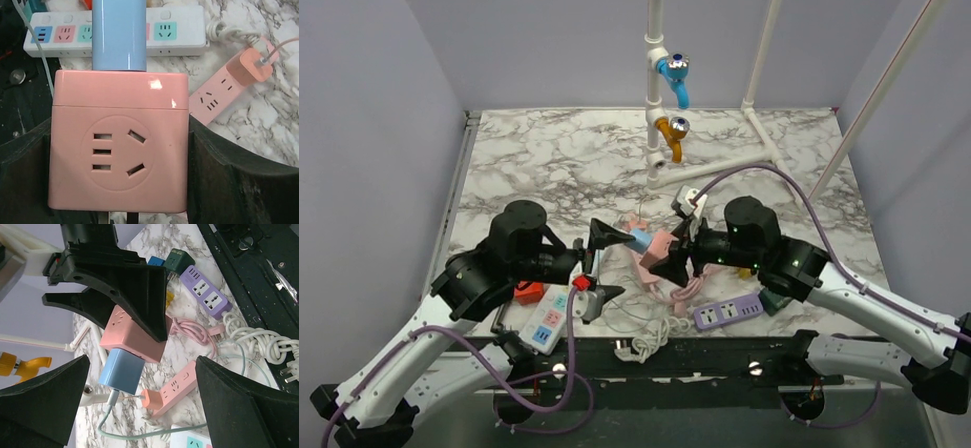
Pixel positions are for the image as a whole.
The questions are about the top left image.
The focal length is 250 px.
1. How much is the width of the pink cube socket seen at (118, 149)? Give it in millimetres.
It's about 56 mm across.
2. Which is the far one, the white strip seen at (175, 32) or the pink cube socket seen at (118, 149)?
That would be the white strip.
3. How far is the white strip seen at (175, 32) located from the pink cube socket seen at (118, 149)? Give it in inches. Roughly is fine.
roughly 12 in
